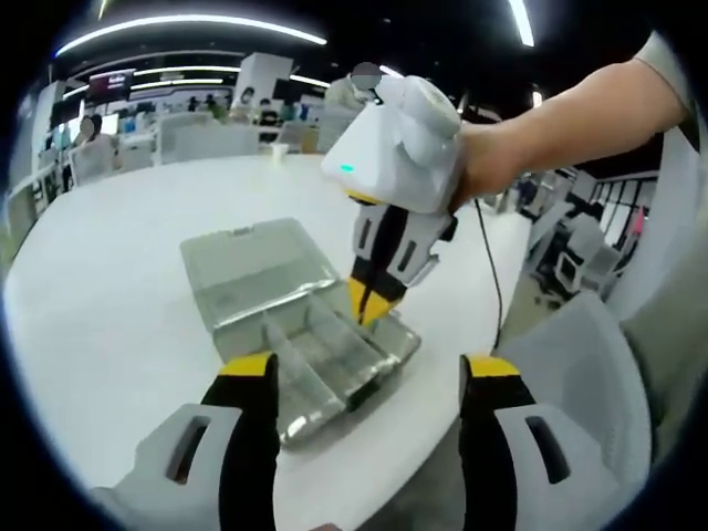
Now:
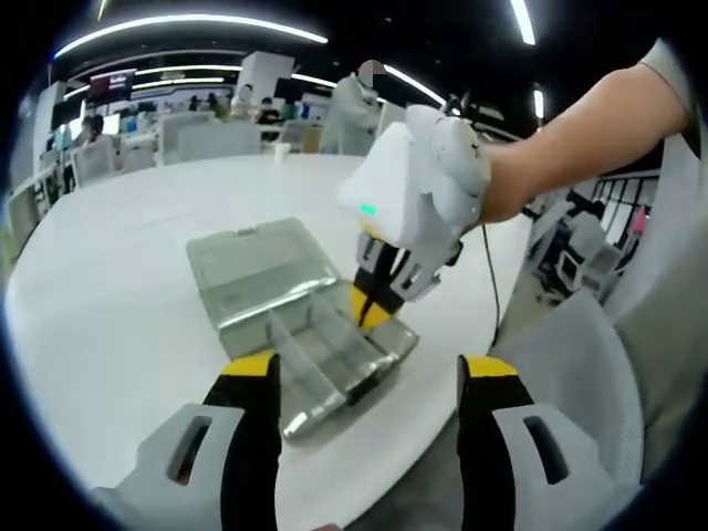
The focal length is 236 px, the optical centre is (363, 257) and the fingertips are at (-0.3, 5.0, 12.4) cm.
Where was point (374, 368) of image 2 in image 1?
[374, 372]
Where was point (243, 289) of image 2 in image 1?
[238, 290]
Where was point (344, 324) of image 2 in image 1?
[343, 327]
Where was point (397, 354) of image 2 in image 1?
[398, 357]
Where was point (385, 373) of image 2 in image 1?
[386, 377]
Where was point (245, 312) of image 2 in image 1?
[240, 314]
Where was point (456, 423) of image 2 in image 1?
[458, 424]
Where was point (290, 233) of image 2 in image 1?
[287, 234]
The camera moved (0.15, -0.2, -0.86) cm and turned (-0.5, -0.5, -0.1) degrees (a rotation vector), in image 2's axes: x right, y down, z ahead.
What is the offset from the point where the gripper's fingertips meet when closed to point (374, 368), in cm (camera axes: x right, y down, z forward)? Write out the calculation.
In image 1: (374, 372)
Lens distortion: small
With the camera's turn undone = (374, 372) rotated by (0.5, 0.5, 0.1) degrees = (376, 370)
Parallax in x = 376 − 374 = 2 px, too small to triangulate
Depth ≈ 18.9 cm
Right of the camera ≈ 0.9 cm
Down from the camera ≈ 9.7 cm
From the fingertips = (right, down, depth) − fingertips = (0.9, 9.7, 18.9) − (-0.3, 5.0, 12.4) = (1.2, 4.7, 6.5) cm
Between the fingers? no
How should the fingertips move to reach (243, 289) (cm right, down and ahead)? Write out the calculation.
In image 1: (238, 290)
Lens distortion: too large to triangulate
Depth ≈ 23.1 cm
Right of the camera ≈ -13.0 cm
Down from the camera ≈ 3.5 cm
From the fingertips = (right, down, depth) − fingertips = (-13.0, 3.5, 23.1) − (-0.3, 5.0, 12.4) = (-12.7, -1.5, 10.7) cm
Between the fingers? no
